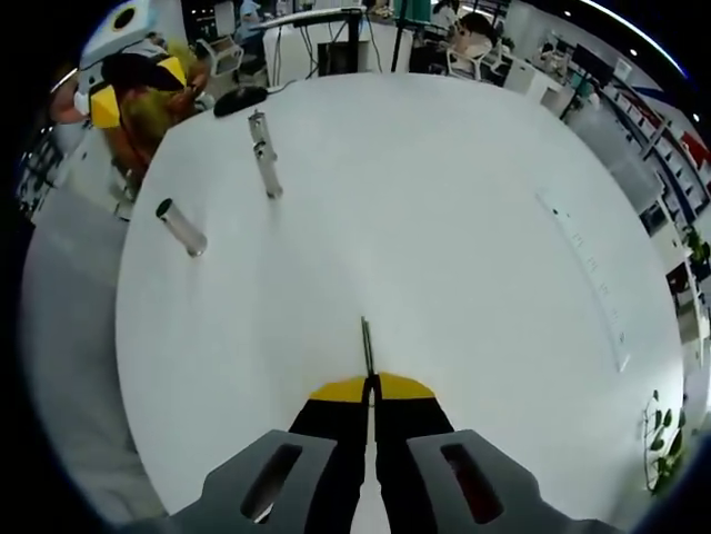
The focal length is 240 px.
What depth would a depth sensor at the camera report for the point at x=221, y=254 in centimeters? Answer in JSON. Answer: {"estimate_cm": 19.2}
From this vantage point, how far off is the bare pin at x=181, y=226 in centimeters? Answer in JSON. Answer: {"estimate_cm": 14.8}
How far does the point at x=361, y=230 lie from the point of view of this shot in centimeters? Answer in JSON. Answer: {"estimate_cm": 21.2}
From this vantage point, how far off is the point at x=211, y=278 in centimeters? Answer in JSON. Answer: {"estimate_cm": 18.1}
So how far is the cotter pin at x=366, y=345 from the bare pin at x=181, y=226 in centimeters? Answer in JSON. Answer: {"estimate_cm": 18.0}
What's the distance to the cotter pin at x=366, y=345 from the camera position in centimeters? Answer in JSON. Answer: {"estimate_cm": 16.9}
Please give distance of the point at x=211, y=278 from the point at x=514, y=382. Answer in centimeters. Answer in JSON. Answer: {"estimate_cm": 28.6}
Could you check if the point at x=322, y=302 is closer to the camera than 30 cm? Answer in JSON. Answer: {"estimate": true}
